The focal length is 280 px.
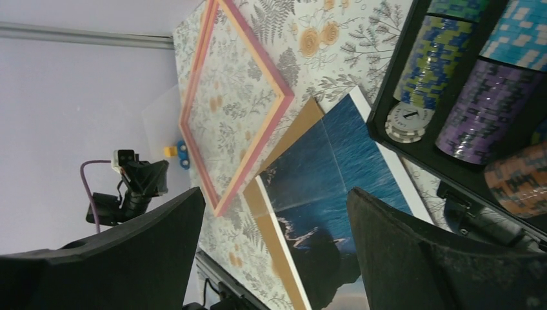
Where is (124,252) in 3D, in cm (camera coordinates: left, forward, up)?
(4.0, 7.3, -2.5)

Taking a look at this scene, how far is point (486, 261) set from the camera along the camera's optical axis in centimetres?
5.0

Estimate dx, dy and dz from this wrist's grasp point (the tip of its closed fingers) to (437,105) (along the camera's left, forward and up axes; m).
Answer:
(-0.133, 0.076, 0.061)

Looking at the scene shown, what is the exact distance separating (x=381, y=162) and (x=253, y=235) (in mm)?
379

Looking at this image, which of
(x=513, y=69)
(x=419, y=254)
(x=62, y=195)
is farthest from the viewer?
(x=62, y=195)

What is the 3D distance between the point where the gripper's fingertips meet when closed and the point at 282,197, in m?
0.359

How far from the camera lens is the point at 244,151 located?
0.601m

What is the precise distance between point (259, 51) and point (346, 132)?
0.223 meters

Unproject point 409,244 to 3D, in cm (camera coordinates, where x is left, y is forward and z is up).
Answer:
(-3.8, 7.8, -2.4)

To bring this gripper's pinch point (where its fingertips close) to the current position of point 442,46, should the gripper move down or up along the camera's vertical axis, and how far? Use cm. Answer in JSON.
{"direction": "up", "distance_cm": 10.2}

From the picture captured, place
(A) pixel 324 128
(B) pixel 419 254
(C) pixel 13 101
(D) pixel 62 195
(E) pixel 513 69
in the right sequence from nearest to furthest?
(B) pixel 419 254
(E) pixel 513 69
(A) pixel 324 128
(C) pixel 13 101
(D) pixel 62 195

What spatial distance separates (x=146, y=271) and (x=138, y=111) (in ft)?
2.921

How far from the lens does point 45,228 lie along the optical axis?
2.460 feet

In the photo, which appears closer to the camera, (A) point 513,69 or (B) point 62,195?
(A) point 513,69

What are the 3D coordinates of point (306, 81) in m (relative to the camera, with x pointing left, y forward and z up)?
(-0.046, 0.419, 0.115)

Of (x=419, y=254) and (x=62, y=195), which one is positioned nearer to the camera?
(x=419, y=254)

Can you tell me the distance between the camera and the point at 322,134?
40.1 cm

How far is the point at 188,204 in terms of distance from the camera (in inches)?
4.83

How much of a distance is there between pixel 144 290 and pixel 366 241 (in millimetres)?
85

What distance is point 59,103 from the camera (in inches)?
29.46

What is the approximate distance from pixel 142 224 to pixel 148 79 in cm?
90.4

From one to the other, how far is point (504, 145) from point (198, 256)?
0.968 metres

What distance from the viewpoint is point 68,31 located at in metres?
0.732

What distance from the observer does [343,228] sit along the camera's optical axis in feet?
1.300

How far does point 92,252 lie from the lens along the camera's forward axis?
0.212 ft

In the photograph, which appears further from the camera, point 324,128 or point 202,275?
point 202,275

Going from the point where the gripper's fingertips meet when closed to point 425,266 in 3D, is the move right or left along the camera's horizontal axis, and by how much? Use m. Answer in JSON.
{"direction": "right", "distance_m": 0.039}
